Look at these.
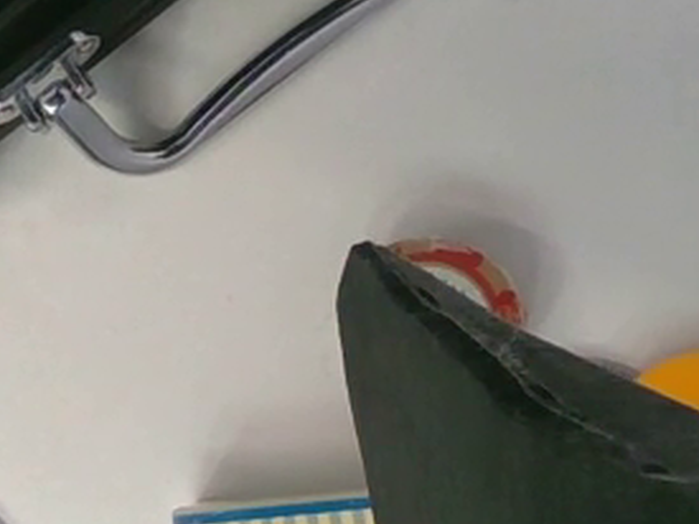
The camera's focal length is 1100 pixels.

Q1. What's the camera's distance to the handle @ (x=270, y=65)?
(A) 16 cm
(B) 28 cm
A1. B

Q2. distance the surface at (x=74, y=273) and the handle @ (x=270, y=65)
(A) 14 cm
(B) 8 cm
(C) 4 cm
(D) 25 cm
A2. B

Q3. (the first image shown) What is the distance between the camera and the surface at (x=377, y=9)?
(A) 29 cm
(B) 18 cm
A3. A

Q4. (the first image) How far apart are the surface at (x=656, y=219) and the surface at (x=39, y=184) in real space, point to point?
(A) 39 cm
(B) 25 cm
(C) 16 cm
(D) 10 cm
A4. C

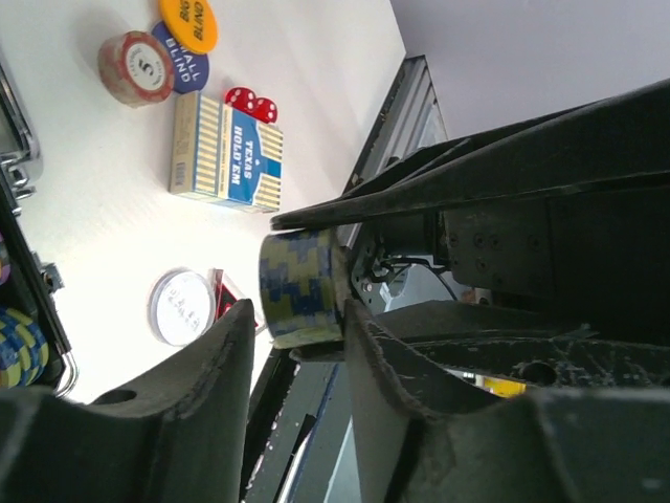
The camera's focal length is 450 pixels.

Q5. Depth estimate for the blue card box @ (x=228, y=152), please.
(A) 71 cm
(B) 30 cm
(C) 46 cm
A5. B

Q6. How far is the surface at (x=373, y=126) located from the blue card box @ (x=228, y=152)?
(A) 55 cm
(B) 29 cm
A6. B

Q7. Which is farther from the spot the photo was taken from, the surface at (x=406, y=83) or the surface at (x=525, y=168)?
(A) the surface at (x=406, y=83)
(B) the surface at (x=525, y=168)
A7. A

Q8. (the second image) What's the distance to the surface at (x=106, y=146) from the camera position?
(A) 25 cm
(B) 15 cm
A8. A

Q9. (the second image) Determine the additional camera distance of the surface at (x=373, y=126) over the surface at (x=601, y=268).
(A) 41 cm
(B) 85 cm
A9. A

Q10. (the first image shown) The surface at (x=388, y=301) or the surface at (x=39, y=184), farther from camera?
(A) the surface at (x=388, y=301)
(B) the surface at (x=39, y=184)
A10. B

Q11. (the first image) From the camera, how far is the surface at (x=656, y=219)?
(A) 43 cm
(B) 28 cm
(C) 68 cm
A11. B

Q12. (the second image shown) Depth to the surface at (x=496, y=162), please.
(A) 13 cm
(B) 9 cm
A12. A

